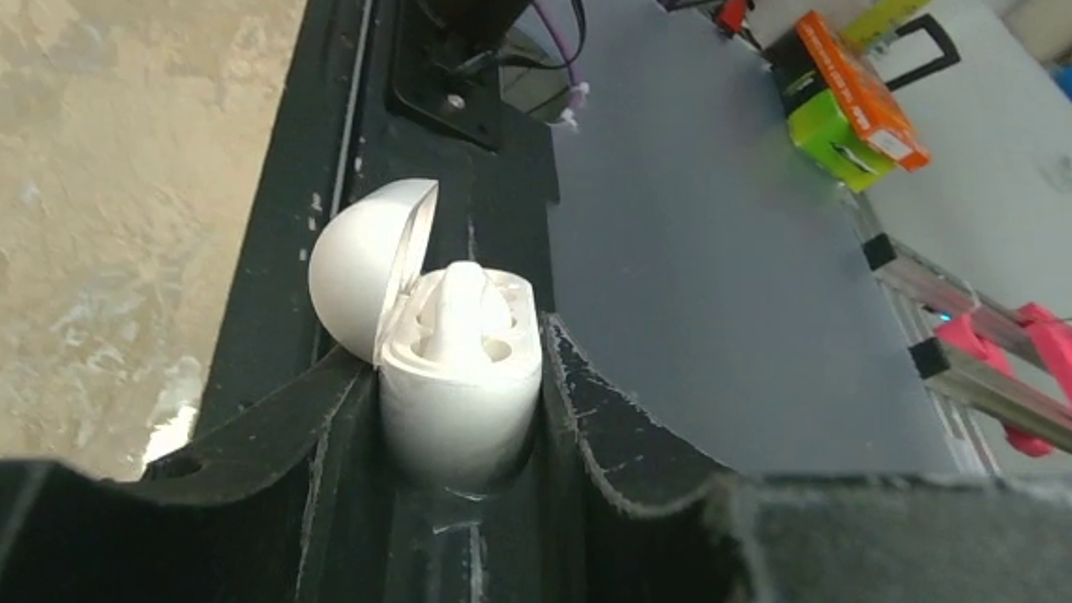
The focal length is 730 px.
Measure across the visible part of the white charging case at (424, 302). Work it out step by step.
Physical span ≈ 4.8 cm
Edge pixels: (368, 197), (514, 467)
Span in the image = sqrt((514 - 368)^2 + (467 - 197)^2) = 307 px
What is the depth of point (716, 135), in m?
0.625
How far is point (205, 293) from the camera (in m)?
0.256
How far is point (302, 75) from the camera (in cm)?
35.7
